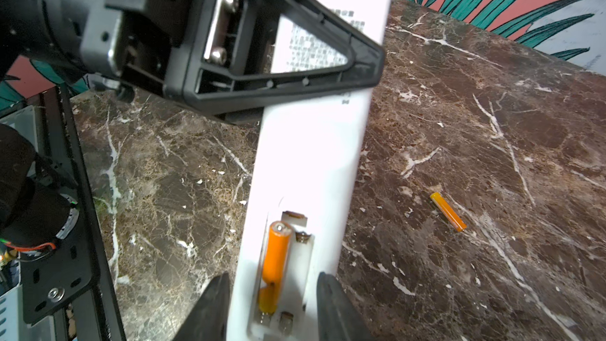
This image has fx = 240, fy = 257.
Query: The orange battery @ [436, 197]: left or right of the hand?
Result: right
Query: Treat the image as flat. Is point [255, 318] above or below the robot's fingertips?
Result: below
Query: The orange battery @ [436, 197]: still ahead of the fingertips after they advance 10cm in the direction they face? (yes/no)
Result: yes
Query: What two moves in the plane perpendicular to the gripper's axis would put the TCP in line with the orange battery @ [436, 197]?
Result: right: 19.3cm / down: 7.7cm
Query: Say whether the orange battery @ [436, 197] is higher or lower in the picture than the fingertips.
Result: higher
